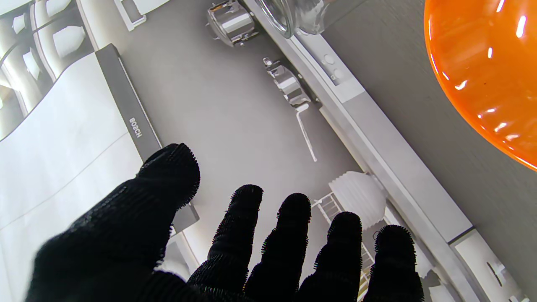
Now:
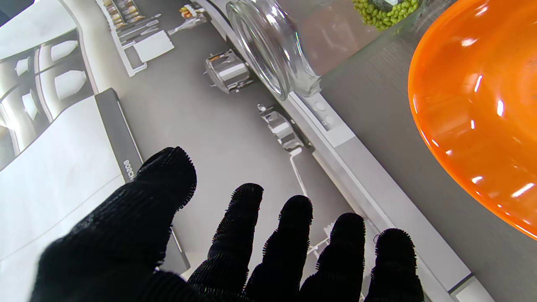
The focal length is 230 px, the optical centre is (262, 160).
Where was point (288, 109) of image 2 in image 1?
[295, 63]
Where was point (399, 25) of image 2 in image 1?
out of view
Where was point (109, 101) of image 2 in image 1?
[110, 57]
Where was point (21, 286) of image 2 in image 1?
[44, 237]
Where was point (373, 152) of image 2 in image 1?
[382, 107]
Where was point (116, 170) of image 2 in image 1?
[123, 128]
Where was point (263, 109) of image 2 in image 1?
[269, 63]
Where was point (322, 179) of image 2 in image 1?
[328, 135]
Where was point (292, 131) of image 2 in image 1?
[299, 86]
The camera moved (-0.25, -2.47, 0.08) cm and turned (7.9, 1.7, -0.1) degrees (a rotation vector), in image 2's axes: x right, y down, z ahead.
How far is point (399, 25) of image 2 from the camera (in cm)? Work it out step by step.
In image 1: out of view, so can't triangulate
Estimated depth ≈ 20.0 cm
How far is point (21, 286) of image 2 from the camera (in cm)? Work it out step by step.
In image 1: (44, 237)
Lens distortion: too large to triangulate
Estimated depth ≈ 48.6 cm
